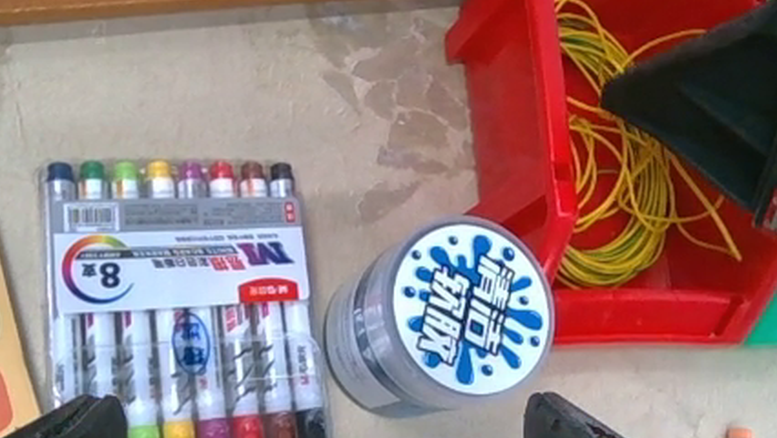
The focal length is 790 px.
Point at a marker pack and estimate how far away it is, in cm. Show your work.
Position in the image: (176, 236)
Opposite edges: (50, 361), (310, 325)
Size in pixels = √((310 - 50)² + (361 - 325)²) = 262 px
Physical size ≈ 9.4 cm
Distance from the camera = focal length · physical size / size in pixels = 790 · 9.4 / 262 = 28.3 cm
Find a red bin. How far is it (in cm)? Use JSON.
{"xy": [690, 303], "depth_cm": 32.7}
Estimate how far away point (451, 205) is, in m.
0.352
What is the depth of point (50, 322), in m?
0.274
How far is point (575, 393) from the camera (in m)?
0.349
